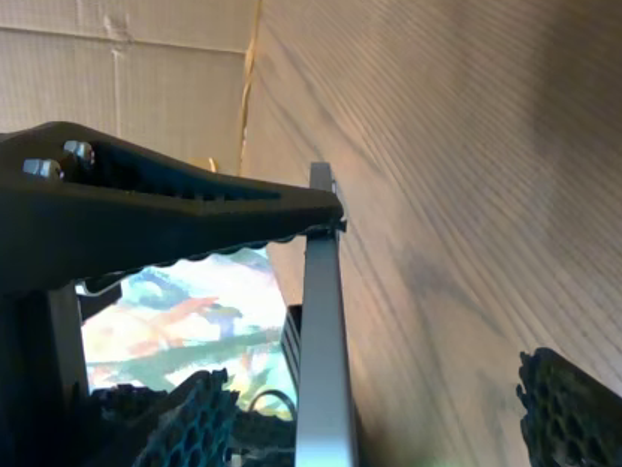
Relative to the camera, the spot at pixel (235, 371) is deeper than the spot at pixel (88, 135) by 100.8 cm.
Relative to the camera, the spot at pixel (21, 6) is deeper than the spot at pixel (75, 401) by 45.3 cm.
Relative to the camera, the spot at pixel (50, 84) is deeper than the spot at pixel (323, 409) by 59.8 cm.
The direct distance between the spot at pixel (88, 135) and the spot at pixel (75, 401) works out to 8.0 cm.
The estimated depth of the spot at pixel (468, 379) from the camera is 26.1 cm.
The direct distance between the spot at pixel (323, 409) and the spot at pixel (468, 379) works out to 21.8 cm.
